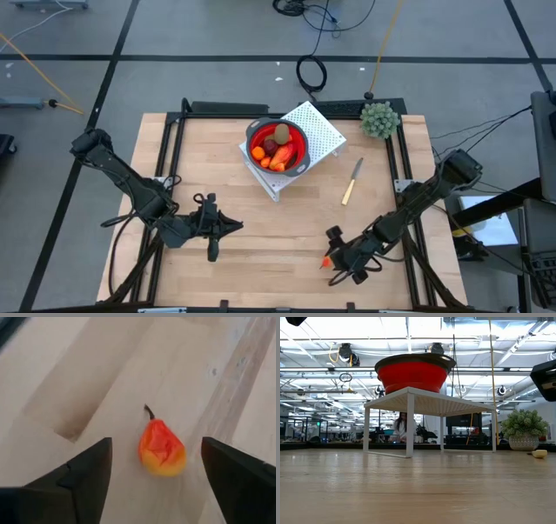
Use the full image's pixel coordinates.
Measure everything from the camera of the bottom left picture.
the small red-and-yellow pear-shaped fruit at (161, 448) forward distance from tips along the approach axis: 1 centimetre
